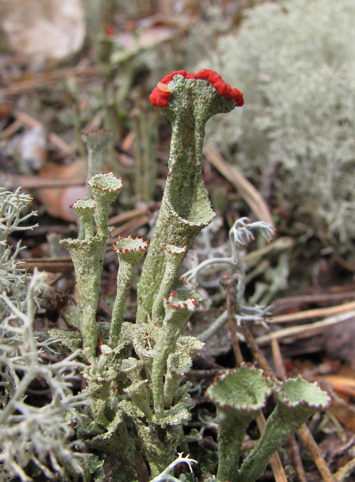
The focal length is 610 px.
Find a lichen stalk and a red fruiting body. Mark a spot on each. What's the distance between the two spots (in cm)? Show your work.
Lichen stalk: at (181, 173), depth: about 7.0 cm
Red fruiting body: at (203, 75), depth: about 6.4 cm
Gap across the image: about 1.0 cm
Depth gap = 7.0 - 6.4 = 0.6 cm
Straight-line distance = sqrt(gap across the image^2 + depth gap^2) = sqrt(1.0^2 + 0.6^2) = 1.2 cm
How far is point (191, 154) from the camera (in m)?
0.069
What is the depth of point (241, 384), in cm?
6.1
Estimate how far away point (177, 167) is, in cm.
6.9
